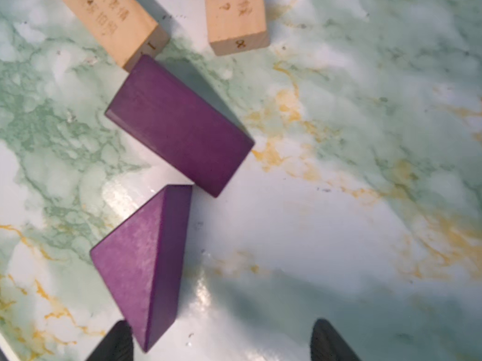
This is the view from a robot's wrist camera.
how long the purple brick at pixel (157,110) in real life
Give it in cm. Reply in plain English.
Estimated 5.8cm.
For my lab report, what is the width of the purple brick at pixel (157,110)? Give it in cm. Reply in plain English.
The purple brick at pixel (157,110): about 2.9cm.
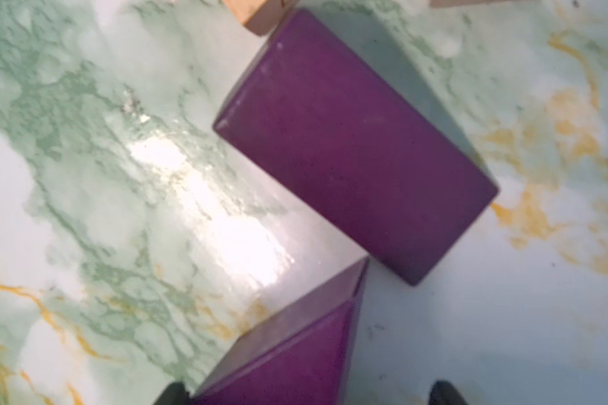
how long the purple bar at pixel (314,117) in real life
Give it in cm. Reply in plain English.
Estimated 5.8cm.
For my lab report, what is the width of the purple bar at pixel (314,117)? Give it in cm. Reply in plain English.
The purple bar at pixel (314,117): about 2.9cm.
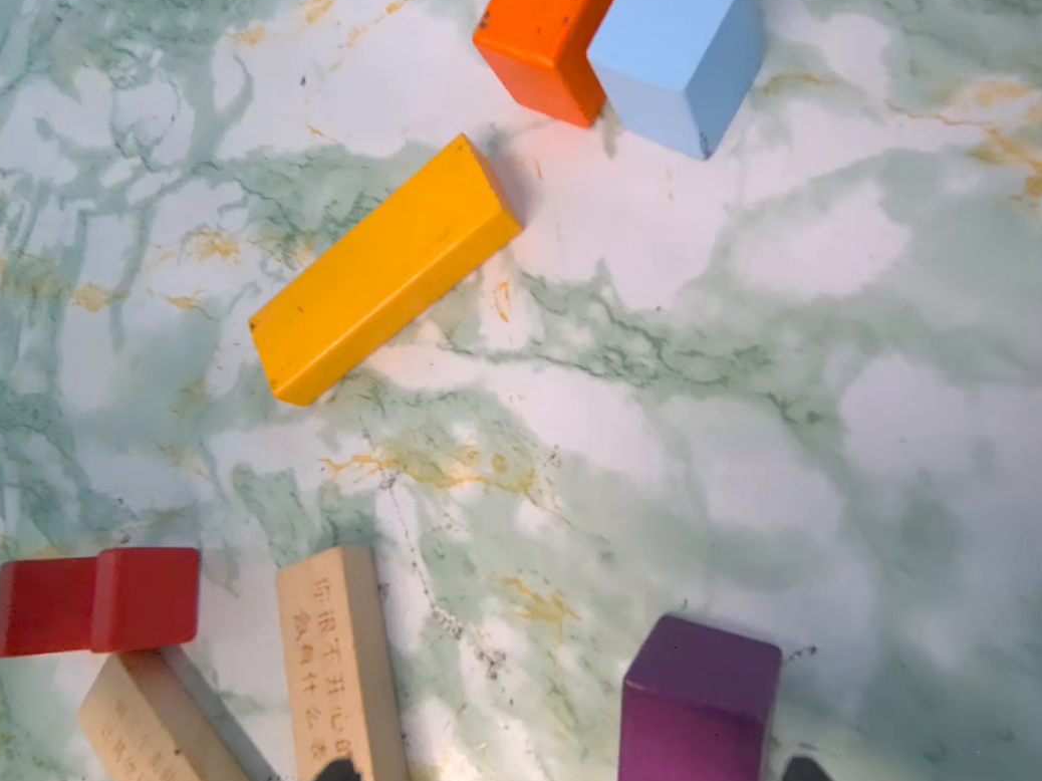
how long the yellow bar at pixel (444,223) in real life
Give it in cm. Reply in plain English.
Estimated 8.8cm.
For my lab report, what is the width of the yellow bar at pixel (444,223)? Give it in cm. Reply in plain English.
The yellow bar at pixel (444,223): about 3.1cm.
